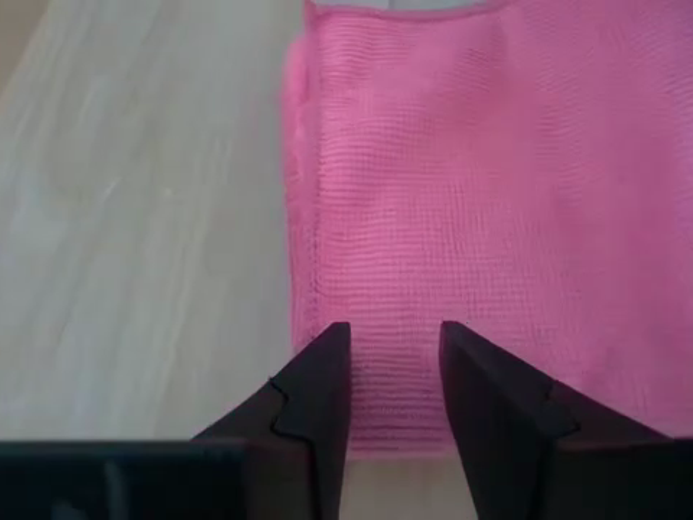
[request] From the camera's point of view, which is nearer: point [432, 319] or point [109, 354]? Tell me briefly.
[reply] Comparing how far point [432, 319] and point [109, 354] are from the camera, the nearer is point [432, 319].
[request] Measure point [327, 104] to point [179, 296], straight line. In cm, please. Tell me briefly.
[reply] The real-world distance between point [327, 104] and point [179, 296] is approximately 7.2 centimeters.
[request] distance camera point [179, 296]
In cm, please. Tell me briefly.
[reply] From the lens, point [179, 296] is about 14.2 centimeters away.
